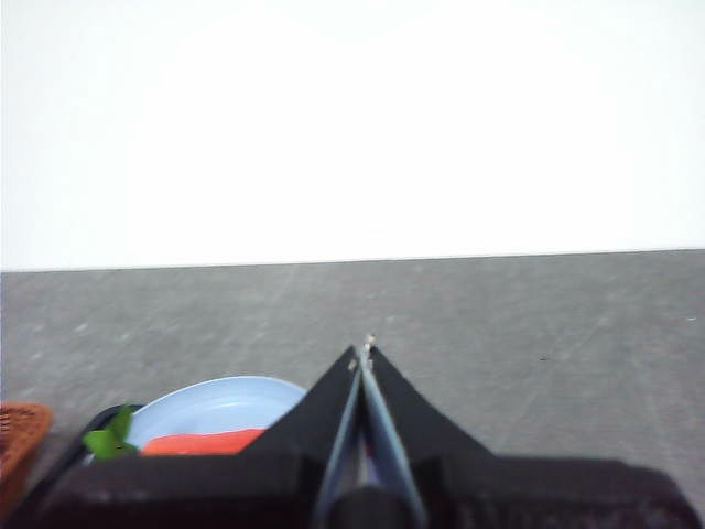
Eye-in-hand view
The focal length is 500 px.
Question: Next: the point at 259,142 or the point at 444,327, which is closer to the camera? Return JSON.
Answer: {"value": "point at 444,327"}

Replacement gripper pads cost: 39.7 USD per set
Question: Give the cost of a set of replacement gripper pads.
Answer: A set of replacement gripper pads costs 39.7 USD.

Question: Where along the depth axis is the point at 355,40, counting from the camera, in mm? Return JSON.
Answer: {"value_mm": 677}

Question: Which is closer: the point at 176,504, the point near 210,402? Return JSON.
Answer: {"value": "point at 176,504"}

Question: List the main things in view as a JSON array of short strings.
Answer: ["black gripper fingers", "pale blue round dish", "orange-red object", "green leafy piece", "brown woven basket", "grey surface", "white background"]

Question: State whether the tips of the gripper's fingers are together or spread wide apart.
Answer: Together

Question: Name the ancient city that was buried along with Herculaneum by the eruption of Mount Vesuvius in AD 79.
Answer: Pompeii

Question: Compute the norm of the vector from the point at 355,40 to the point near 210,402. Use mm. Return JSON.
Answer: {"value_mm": 499}

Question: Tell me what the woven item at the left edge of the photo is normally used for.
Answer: A woven basket is normally used for holding or carrying things.

